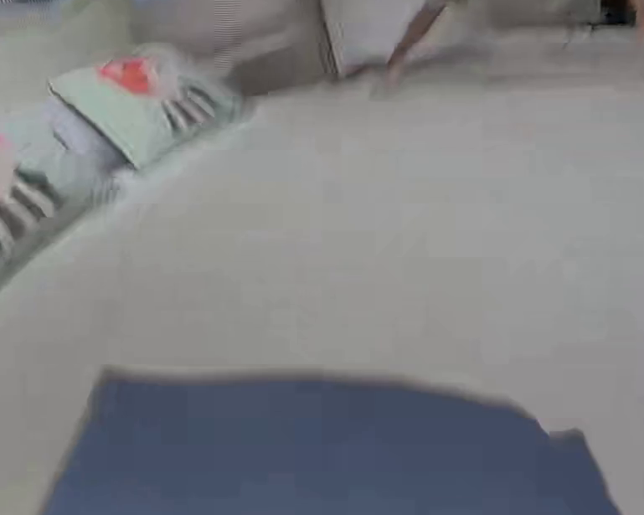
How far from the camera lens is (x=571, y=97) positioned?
2.045 ft

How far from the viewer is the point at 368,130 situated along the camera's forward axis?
0.712 m

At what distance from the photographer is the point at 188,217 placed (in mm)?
601

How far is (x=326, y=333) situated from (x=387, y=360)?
0.167 feet

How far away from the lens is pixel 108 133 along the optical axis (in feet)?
3.609

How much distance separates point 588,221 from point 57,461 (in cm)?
40.2

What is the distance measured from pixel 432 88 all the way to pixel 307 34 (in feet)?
6.668

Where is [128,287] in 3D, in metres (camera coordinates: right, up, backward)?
(-0.198, -0.022, -0.472)

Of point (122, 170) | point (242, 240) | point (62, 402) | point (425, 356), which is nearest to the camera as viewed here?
point (425, 356)

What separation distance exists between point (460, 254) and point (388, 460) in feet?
0.551

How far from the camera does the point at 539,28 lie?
1.334 m

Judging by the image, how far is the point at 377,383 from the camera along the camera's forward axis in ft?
0.759

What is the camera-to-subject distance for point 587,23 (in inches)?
50.21

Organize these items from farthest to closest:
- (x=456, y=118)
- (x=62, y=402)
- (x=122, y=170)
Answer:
(x=122, y=170) > (x=456, y=118) > (x=62, y=402)

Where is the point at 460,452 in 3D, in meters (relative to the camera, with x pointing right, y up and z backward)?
(0.055, -0.080, -0.178)

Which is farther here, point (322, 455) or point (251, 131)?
point (251, 131)

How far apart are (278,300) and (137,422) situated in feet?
0.413

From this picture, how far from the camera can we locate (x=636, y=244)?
0.265 m

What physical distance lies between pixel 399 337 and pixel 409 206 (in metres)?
0.179

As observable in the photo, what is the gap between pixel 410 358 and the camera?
9.39 inches

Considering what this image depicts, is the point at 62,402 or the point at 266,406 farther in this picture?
the point at 62,402

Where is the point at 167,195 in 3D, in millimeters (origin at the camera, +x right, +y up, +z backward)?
(-253, 106, -766)

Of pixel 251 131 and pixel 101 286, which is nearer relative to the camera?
pixel 101 286
